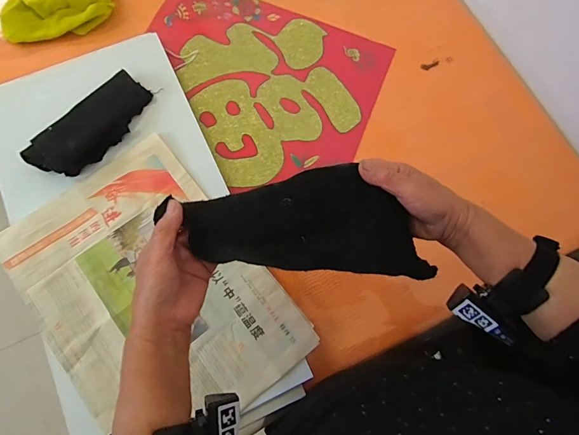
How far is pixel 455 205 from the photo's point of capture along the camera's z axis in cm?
34.1

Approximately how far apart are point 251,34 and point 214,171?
272mm

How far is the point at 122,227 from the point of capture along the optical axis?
51.8cm

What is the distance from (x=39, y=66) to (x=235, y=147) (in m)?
0.367

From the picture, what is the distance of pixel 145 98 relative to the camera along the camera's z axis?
0.570 metres

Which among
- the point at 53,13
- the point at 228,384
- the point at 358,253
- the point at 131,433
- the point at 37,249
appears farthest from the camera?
the point at 53,13

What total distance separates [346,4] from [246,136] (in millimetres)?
355

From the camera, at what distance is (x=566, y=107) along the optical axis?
0.591m

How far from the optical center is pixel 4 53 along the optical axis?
60.5 cm

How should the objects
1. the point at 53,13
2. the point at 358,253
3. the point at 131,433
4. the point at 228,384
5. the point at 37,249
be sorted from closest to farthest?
the point at 131,433 → the point at 358,253 → the point at 228,384 → the point at 37,249 → the point at 53,13

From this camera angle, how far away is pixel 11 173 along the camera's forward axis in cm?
52.9

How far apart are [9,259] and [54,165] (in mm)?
140

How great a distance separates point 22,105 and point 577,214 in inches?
36.29

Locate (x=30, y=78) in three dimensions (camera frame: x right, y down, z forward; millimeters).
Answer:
(-403, -216, 566)

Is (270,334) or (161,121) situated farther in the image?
(161,121)

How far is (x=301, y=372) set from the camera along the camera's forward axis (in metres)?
0.476

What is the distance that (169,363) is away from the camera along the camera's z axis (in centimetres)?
30.2

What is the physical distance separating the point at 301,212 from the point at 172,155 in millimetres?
291

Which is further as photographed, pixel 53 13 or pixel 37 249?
pixel 53 13

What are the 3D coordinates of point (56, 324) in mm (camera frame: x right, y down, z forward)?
(-305, 140, 476)

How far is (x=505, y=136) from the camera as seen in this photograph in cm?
66.8

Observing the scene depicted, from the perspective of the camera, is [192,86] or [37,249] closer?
[37,249]

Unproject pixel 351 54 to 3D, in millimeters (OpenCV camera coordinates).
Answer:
(108, -285, 636)
